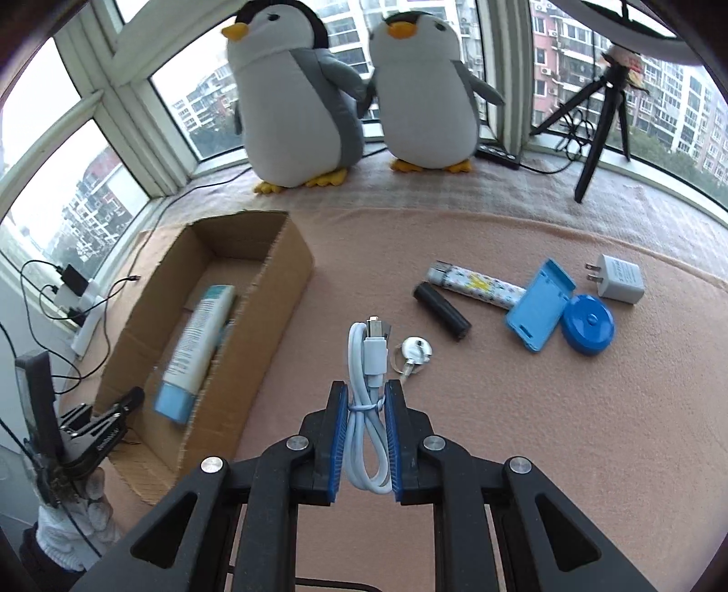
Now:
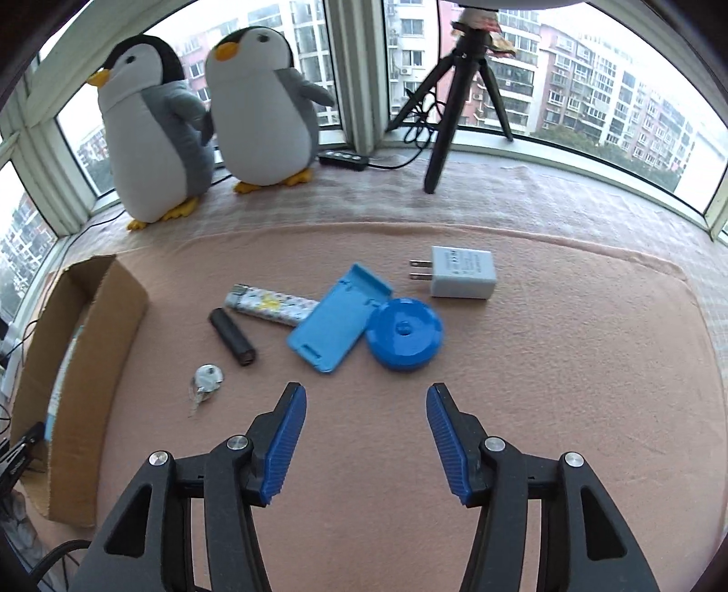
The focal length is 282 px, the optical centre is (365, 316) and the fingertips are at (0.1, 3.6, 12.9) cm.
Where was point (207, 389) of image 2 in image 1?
[417, 362]
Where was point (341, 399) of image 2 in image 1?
[546, 375]
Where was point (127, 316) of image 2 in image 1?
[296, 279]
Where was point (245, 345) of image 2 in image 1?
[465, 322]
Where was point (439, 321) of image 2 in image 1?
[611, 317]
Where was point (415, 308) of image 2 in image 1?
[596, 304]
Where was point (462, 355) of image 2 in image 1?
[622, 347]
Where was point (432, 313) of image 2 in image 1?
[607, 310]
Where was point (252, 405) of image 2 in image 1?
[469, 379]
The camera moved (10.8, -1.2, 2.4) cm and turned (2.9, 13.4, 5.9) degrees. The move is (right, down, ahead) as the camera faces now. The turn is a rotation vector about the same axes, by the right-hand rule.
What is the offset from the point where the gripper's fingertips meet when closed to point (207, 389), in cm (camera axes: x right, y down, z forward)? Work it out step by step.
In image 1: (417, 362)
Lens distortion: too large to triangulate
Depth by eye ≈ 17.5 cm
Right of the camera ≈ -11.4 cm
Down from the camera ≈ 5.3 cm
Offset = (right, down, depth) − fingertips = (-11.4, 5.3, 17.5) − (0.1, 3.6, 12.9) = (-11.5, 1.7, 4.6) cm
If I closed now, would that point be between the fingertips? no
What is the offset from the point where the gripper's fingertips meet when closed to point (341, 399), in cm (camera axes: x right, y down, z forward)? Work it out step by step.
In image 1: (546, 375)
Lens distortion: too large to triangulate
Depth by eye ≈ 17.2 cm
Right of the camera = (x − centre x) × depth ÷ focal length = (341 − 365) × 17.2 ÷ 282 = -1.5 cm
Down from the camera = (y − centre y) × depth ÷ focal length = (399 − 316) × 17.2 ÷ 282 = 5.1 cm
Offset = (right, down, depth) − fingertips = (-1.5, 5.1, 17.2) − (0.1, 3.6, 12.9) = (-1.6, 1.5, 4.3) cm
If I closed now, would that point be between the fingertips? no
